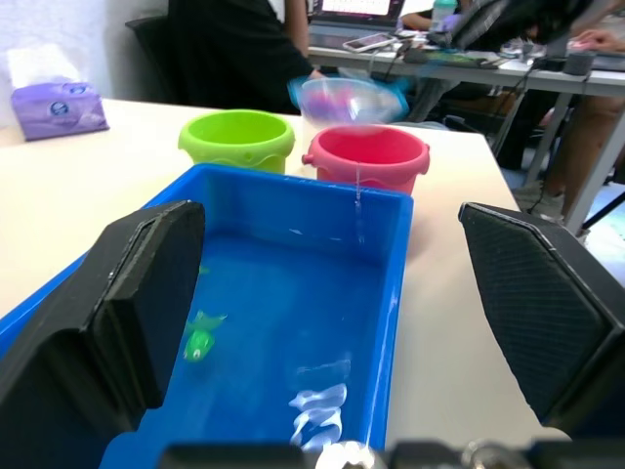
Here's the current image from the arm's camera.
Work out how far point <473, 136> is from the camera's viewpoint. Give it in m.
Approximately 0.59 metres.

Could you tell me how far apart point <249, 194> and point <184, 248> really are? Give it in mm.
That's roughly 257 millimetres.

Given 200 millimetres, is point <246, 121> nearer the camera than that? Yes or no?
no

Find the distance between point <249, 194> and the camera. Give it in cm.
About 33 centimetres.

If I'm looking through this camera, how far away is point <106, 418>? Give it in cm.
Close to 6 centimetres.

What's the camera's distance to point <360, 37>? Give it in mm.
Somewhere near 1369 millimetres.

